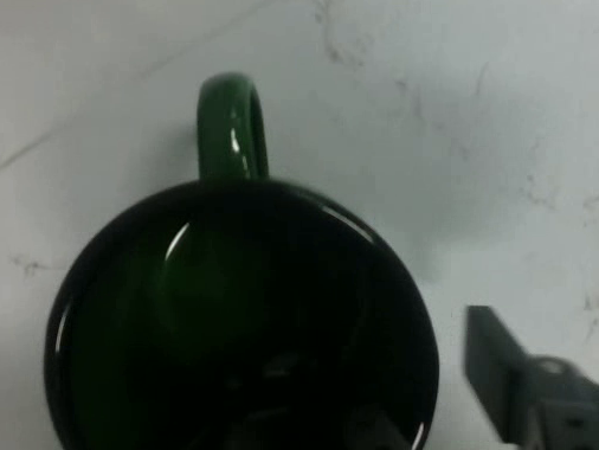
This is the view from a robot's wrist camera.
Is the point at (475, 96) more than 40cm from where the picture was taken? No.
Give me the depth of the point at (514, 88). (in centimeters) Around 22.3cm.
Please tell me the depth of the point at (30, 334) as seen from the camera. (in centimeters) Around 23.9cm.
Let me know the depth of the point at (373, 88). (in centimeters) Around 22.3cm.
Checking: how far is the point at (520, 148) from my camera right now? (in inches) Around 8.9in.
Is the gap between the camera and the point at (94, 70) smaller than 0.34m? Yes.
